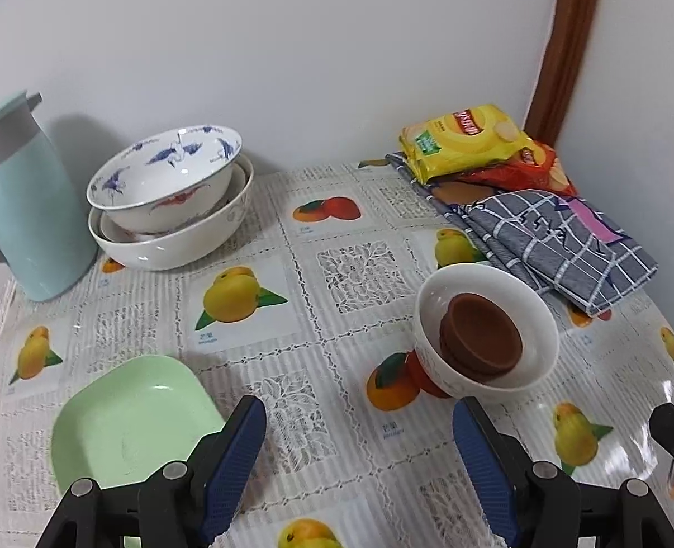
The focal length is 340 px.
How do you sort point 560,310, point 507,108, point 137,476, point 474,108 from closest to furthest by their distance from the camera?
point 137,476
point 560,310
point 474,108
point 507,108

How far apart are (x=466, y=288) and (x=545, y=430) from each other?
0.15 metres

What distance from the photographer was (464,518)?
7.33 inches

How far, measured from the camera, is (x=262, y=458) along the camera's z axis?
218 mm

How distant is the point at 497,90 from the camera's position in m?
0.53

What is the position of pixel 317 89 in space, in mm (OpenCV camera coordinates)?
(-31, -264, 440)

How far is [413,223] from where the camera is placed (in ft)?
1.35

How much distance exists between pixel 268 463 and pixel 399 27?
0.55 m

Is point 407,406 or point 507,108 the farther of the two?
point 507,108

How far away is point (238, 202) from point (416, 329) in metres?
0.20

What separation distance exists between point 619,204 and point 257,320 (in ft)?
2.12

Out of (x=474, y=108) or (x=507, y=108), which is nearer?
(x=474, y=108)

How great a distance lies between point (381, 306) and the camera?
1.046ft

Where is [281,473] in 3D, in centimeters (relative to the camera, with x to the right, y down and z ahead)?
(-4.1, 13.9, 21.1)

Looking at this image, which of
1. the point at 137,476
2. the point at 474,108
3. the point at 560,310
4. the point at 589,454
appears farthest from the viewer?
the point at 474,108

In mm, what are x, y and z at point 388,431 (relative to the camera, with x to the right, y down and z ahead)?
(38, 117, 236)

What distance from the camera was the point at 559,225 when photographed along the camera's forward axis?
38.1 cm

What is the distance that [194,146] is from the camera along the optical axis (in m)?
0.39

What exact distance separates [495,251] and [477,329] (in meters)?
0.14

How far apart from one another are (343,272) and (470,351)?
16.1cm

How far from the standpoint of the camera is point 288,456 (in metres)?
0.22

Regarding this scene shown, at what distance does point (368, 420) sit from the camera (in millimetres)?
242

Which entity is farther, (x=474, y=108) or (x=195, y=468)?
(x=474, y=108)
